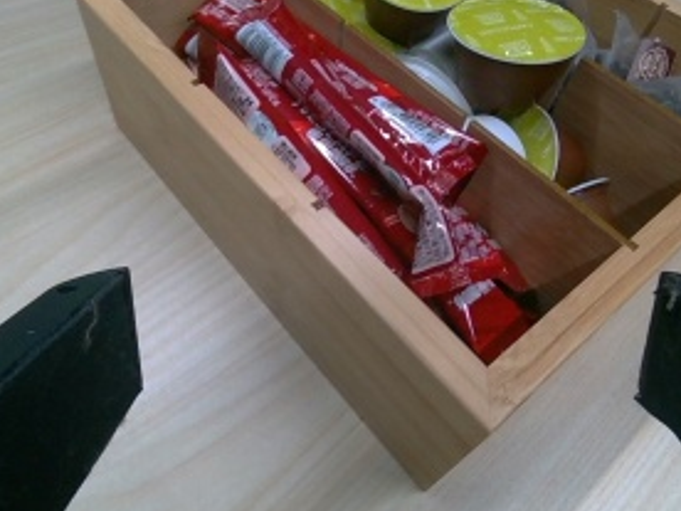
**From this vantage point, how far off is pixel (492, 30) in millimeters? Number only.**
208

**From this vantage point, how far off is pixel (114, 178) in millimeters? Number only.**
260

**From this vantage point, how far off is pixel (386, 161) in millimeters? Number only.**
164

